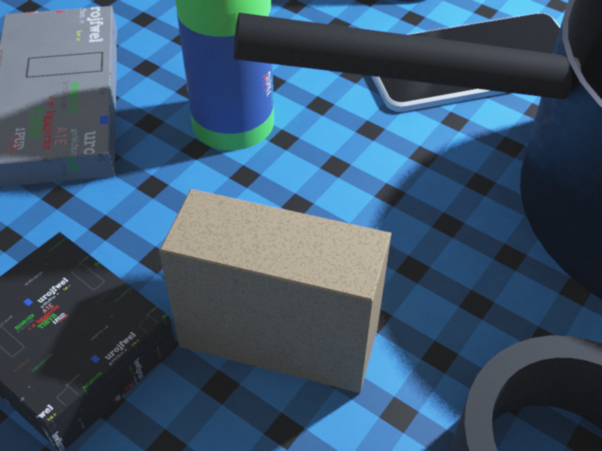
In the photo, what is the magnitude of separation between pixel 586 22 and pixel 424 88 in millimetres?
116

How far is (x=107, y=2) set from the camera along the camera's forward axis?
24.51 inches

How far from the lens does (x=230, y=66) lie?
18.37 inches

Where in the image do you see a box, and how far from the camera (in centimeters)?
(275, 287), 35.6 centimeters

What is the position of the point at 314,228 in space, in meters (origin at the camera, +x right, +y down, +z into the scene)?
(0.006, 0.001, 0.368)

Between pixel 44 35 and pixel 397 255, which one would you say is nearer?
pixel 397 255

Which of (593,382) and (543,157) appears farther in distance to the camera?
(543,157)

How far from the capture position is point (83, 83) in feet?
1.74

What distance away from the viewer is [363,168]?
0.51 m

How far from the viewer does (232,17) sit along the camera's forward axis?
1.448 ft

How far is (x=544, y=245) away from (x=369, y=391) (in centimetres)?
14.3

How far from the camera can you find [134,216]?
1.585ft

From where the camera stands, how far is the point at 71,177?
49.9 cm

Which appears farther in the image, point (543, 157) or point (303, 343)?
point (543, 157)

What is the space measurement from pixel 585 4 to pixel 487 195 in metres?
0.12

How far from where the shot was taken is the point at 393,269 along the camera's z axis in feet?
1.50

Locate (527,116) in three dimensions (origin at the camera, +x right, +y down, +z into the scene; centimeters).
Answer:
(15.4, -7.4, 54.2)

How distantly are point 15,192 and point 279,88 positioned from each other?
190mm
